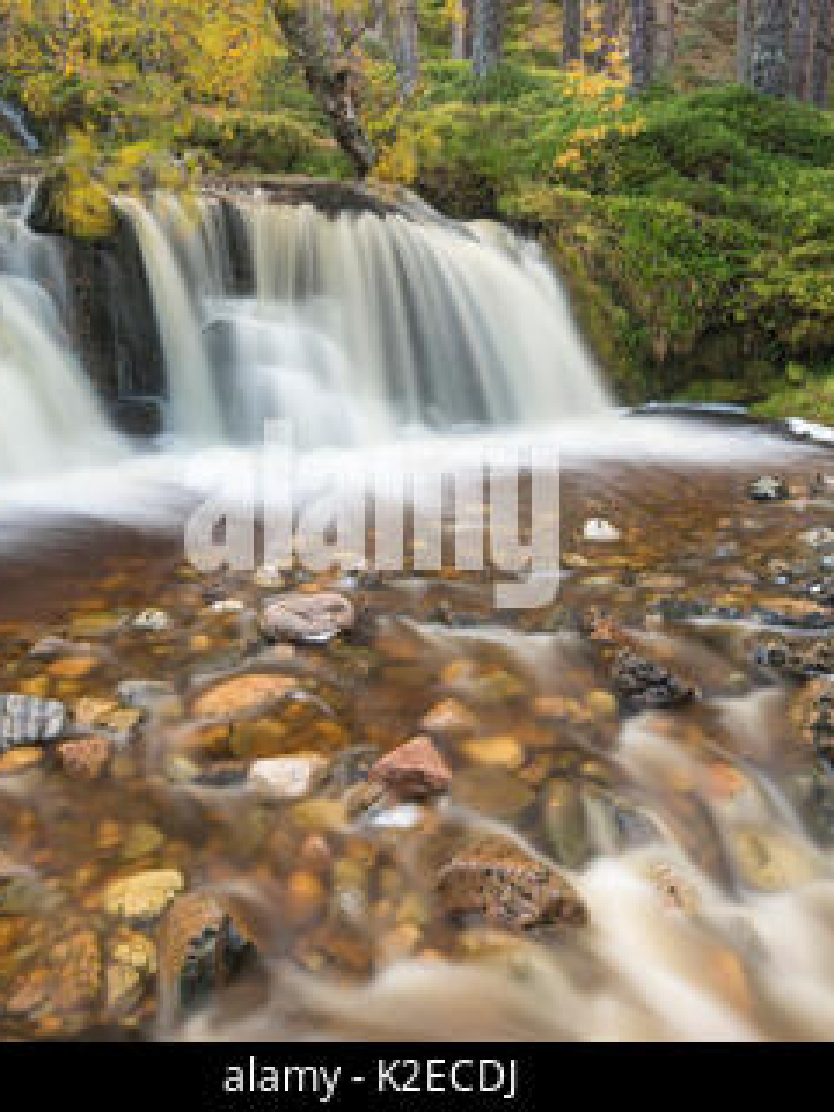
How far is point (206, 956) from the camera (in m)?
2.191
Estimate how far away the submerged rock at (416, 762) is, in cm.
294.1
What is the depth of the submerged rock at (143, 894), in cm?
243.2
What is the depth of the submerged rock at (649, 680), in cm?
347.7
